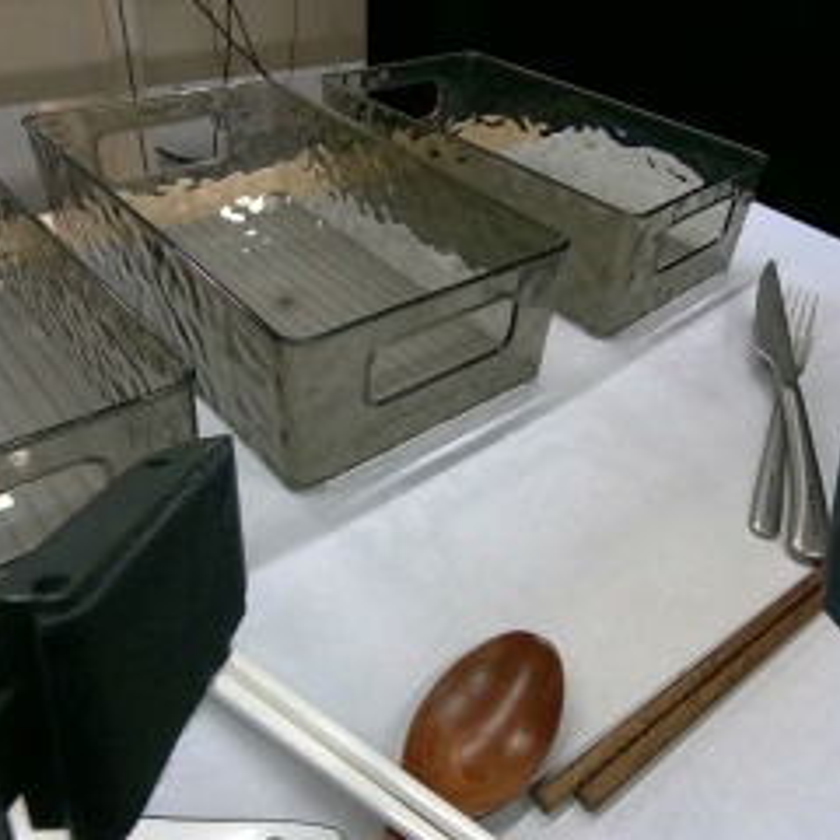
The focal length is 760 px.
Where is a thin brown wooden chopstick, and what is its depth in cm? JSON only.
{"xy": [561, 782], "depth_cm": 23.2}
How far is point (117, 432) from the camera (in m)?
0.232
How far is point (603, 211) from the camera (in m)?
0.389
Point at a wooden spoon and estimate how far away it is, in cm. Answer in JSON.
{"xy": [484, 726], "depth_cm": 22.9}
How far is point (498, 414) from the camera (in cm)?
36.8
